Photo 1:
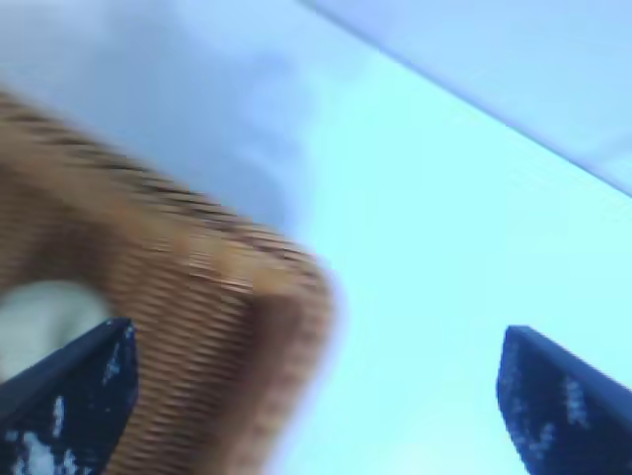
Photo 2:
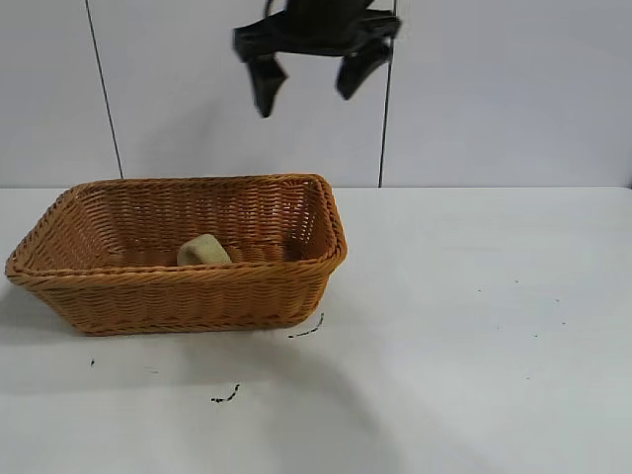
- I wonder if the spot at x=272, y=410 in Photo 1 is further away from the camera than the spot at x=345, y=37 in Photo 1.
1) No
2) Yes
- 1
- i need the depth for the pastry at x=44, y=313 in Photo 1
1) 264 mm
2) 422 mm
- 1
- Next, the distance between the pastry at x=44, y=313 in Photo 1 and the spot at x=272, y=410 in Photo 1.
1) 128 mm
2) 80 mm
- 1
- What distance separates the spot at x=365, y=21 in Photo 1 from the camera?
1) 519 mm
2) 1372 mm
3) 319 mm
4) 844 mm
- 3
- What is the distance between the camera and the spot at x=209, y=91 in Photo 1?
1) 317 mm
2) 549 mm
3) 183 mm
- 1
